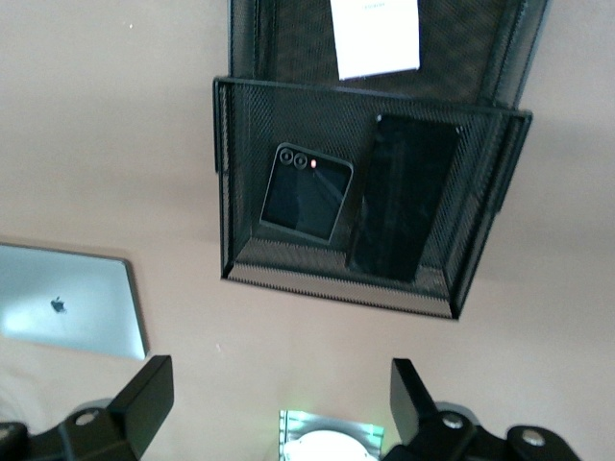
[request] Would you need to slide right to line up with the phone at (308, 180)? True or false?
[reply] True
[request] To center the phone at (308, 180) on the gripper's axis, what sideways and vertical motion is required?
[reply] 0.012 m right and 0.086 m up
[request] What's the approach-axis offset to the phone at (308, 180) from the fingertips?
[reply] Approximately 0.193 m
